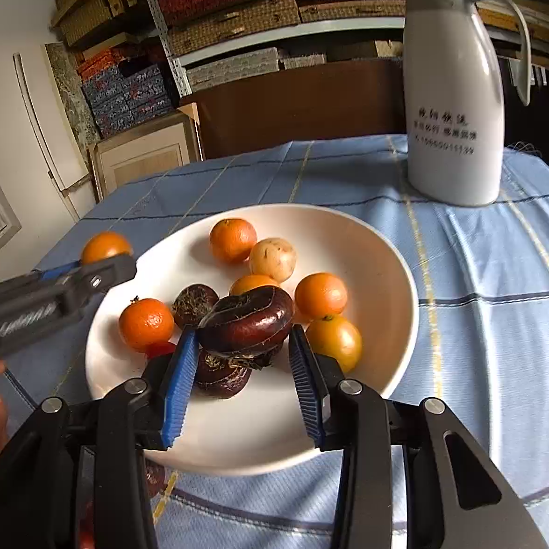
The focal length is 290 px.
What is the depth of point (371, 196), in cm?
33.5
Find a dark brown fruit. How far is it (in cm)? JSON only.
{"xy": [196, 299], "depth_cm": 22.1}
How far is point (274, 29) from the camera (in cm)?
82.0
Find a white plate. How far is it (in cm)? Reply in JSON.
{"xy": [248, 433], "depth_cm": 14.9}
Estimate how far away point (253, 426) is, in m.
0.153
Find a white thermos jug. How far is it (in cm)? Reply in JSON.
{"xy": [453, 98], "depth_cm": 20.9}
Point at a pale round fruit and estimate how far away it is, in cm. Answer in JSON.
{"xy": [272, 256], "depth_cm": 23.3}
